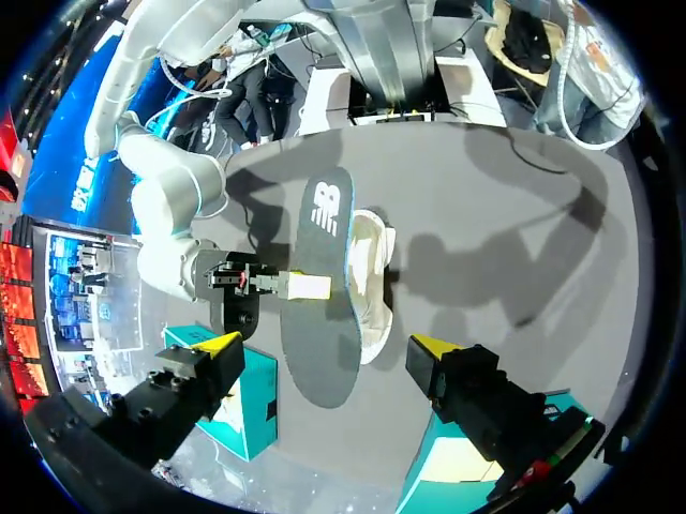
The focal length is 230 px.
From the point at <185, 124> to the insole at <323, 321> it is 370.8 cm.
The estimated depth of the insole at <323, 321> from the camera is 21.8 cm.
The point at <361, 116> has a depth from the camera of 80.9 cm.
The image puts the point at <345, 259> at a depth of 21.6 cm.
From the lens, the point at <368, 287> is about 36.1 cm away.
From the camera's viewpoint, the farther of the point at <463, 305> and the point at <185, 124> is the point at <185, 124>.
